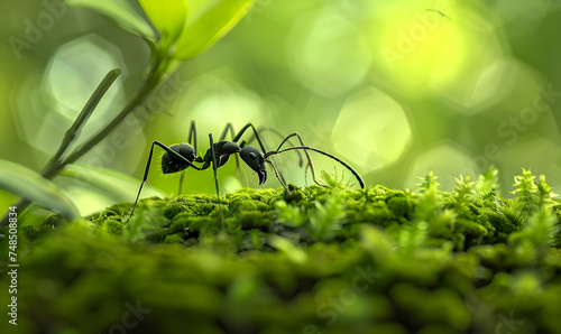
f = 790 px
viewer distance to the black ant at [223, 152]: 2.9in
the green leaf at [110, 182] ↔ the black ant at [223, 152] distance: 0.7in
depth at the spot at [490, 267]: 1.8in
